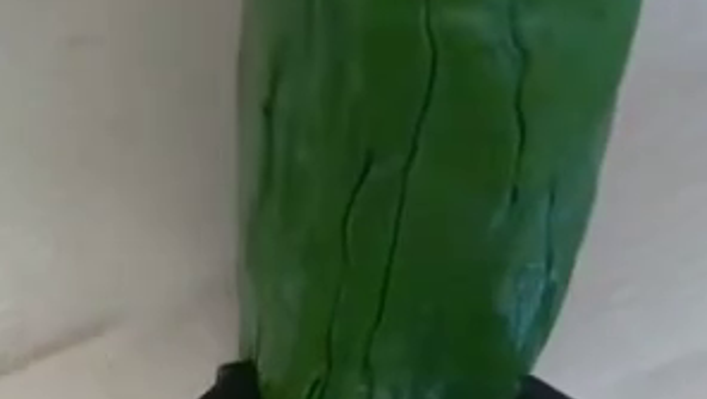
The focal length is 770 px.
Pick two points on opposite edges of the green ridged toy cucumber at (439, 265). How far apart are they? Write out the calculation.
Real size ≈ 3.5 cm
Edge pixels: (241, 252), (572, 274)
Size in pixels = √((572 - 241)² + (274 - 252)²) = 332 px
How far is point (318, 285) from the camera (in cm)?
7.8
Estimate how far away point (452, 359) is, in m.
0.080
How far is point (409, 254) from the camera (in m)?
0.074
